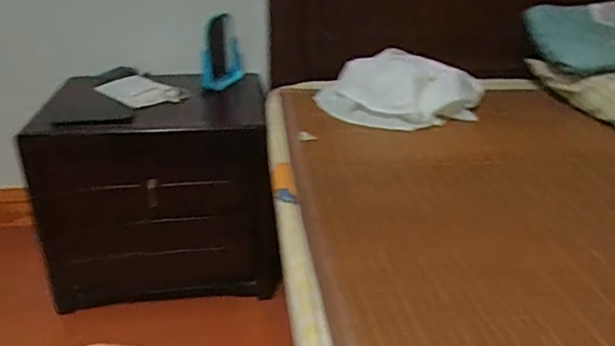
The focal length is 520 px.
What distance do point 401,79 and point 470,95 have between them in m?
0.169

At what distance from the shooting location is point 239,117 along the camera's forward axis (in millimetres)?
1388

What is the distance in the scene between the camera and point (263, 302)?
4.401ft

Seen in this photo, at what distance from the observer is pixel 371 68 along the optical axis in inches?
46.48

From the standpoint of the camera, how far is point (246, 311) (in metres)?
1.337

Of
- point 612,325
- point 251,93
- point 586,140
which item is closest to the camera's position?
point 612,325

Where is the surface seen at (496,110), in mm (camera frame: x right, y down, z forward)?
(427, -141, 1178)

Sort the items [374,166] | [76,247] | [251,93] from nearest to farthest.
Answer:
[374,166] < [76,247] < [251,93]

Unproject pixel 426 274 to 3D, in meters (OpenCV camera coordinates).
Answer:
(0.151, 0.129, 0.659)

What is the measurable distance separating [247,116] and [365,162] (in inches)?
21.65

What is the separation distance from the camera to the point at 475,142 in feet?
3.492

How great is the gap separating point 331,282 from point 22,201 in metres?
1.127

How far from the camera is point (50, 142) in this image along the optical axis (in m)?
1.067

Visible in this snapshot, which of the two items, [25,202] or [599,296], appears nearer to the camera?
[599,296]

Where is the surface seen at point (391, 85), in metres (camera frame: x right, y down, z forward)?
(0.186, -0.193, 1.145)

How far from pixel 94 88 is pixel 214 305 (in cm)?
61.4

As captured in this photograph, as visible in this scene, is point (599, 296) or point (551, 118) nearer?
point (599, 296)

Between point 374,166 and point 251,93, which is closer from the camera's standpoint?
point 374,166

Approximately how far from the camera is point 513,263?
0.697m

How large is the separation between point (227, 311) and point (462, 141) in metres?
0.720

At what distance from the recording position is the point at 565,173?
95.1cm

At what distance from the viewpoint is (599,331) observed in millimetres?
586

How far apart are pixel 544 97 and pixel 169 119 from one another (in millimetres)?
877
